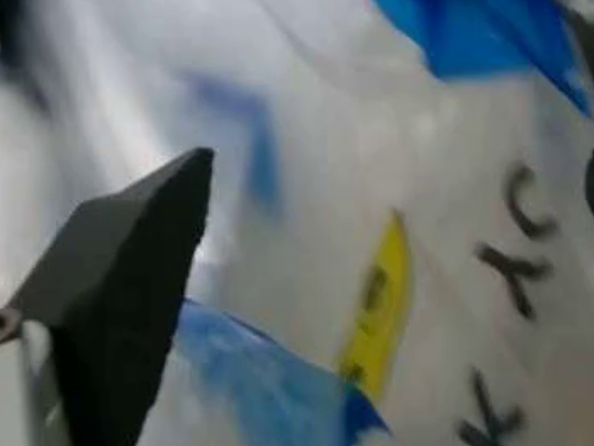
1. How far is the point at <494, 48> from where the picture was taken?
A: 20 cm
B: 43 cm
C: 4 cm
D: 9 cm
A: 20 cm
2. please estimate depth for the point at <22, 22>
A: 26 cm
B: 18 cm
A: 26 cm
3. How much distance lies between the point at <22, 22> and the point at <170, 445>, point to point?
A: 17 cm
B: 29 cm
C: 49 cm
D: 10 cm
A: 17 cm
4. I want to know how far the point at <494, 48> is from the point at <78, 141>.
A: 19 cm
B: 27 cm
A: 19 cm
5. From where the camera is, is the point at <4, 95> the more distant one compared to the point at <504, 51>?
A: Yes
B: No
A: Yes
6. What distance is the point at <56, 34> from the camera at?
A: 26 cm
B: 9 cm
C: 44 cm
D: 15 cm
A: 26 cm
7. Could you tell me how far apart the point at <56, 34> and the point at <4, 95> really are?
A: 3 cm
B: 7 cm
C: 32 cm
D: 15 cm
A: 3 cm
